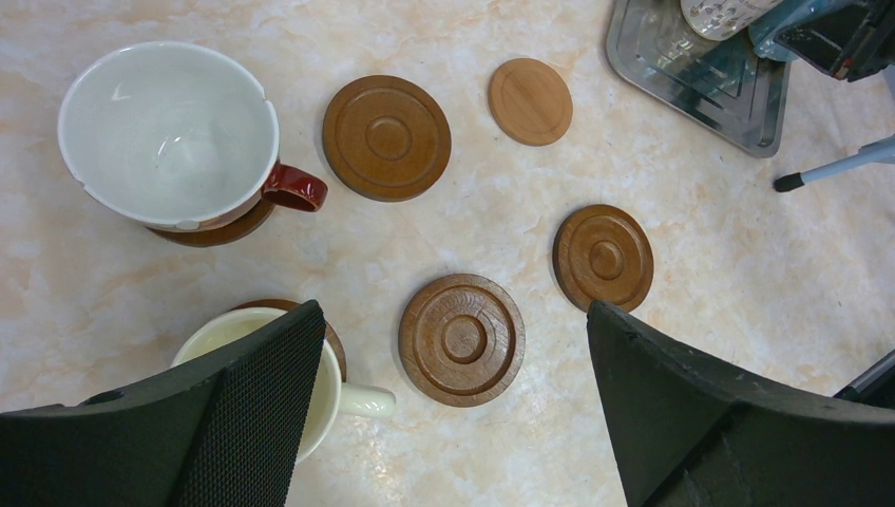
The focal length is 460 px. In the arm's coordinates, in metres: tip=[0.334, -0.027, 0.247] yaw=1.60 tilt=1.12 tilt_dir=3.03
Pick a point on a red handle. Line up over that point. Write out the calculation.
Red handle: at (293, 189)
Where the gripper would land: (370, 339)
Offset right in the image: about -0.062 m
Offset up in the image: about 0.088 m
Image right, in the arm's axes = (cos(yaw), sin(yaw)) = (cos(1.60), sin(1.60)) = (-0.029, 1.000)
Image up, in the arm's axes = (-sin(yaw), cos(yaw)) = (-1.000, -0.029)
Move = offset right * image right + offset up * image up = -0.062 * (-0.029, 1.000) + 0.088 * (-1.000, -0.029) = (-0.086, -0.065) m
Target = tip + move = (0.334, -0.027) + (-0.086, -0.065) = (0.248, -0.092) m
Distance to move = sqrt((-0.086)^2 + (-0.065)^2) = 0.108 m
Lined up already (within 0.02 m)? 0.108 >= 0.02, so no
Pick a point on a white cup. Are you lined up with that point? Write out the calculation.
White cup: at (359, 400)
Where the gripper would land: (370, 339)
Offset right in the image: about -0.015 m
Offset up in the image: about -0.040 m
Image right, in the arm's axes = (cos(yaw), sin(yaw)) = (cos(1.60), sin(1.60)) = (-0.029, 1.000)
Image up, in the arm's axes = (-sin(yaw), cos(yaw)) = (-1.000, -0.029)
Move = offset right * image right + offset up * image up = -0.015 * (-0.029, 1.000) + (-0.040) * (-1.000, -0.029) = (0.040, -0.014) m
Target = tip + move = (0.334, -0.027) + (0.040, -0.014) = (0.374, -0.041) m
Distance to move = sqrt(0.040^2 + (-0.014)^2) = 0.042 m
Lined up (within 0.02 m)? 0.042 >= 0.02, so no
